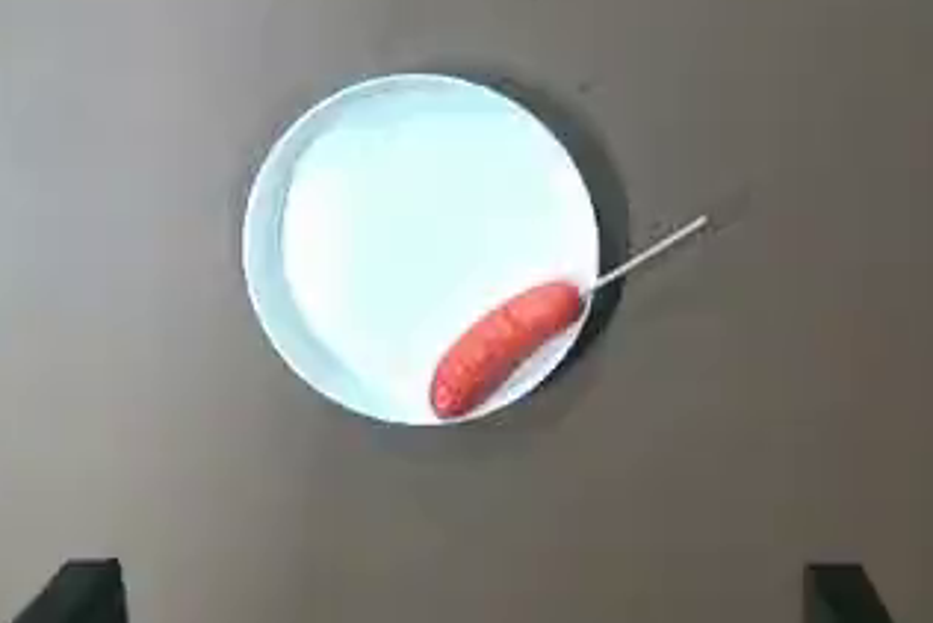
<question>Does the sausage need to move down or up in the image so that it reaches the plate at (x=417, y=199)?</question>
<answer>up</answer>
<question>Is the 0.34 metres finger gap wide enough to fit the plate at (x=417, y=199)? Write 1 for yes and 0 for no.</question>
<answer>1</answer>
